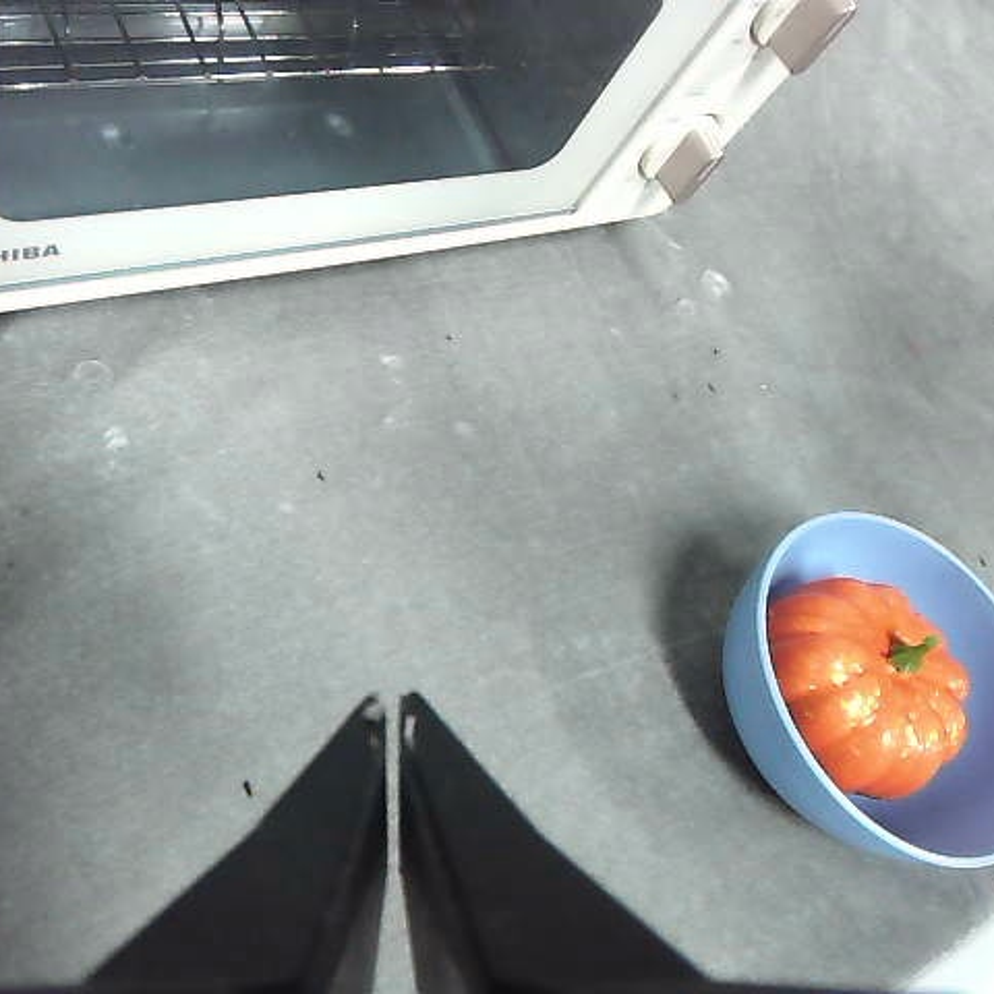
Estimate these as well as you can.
Query: Measured only along the gripper's pointing direction, how far away from the fingertips is the bowl at pixel column 980, row 831? Give it in meters.
Result: 0.176
Query: To center the steamer at pixel column 237, row 218 on the gripper's axis, what sideways and vertical motion is required? Give it in meters.
Result: 0.059 left / 0.047 up
Query: Relative to my gripper, is the pumpkin at pixel column 866, row 686 on the left or the right?
Result: right
